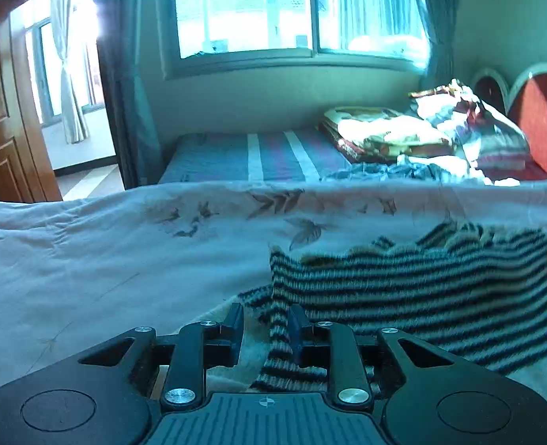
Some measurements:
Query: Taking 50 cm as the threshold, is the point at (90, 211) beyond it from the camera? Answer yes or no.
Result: No.
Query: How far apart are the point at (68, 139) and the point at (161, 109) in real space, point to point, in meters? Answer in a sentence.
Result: The point at (68, 139) and the point at (161, 109) sit about 2.11 m from each other.
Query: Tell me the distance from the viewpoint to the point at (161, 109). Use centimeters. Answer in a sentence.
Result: The point at (161, 109) sits 153 cm from the camera.
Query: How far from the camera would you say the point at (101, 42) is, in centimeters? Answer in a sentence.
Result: The depth of the point at (101, 42) is 120 cm.
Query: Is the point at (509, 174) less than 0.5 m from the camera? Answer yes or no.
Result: No.
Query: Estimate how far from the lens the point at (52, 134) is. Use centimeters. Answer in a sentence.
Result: The distance between the lens and the point at (52, 134) is 271 cm.
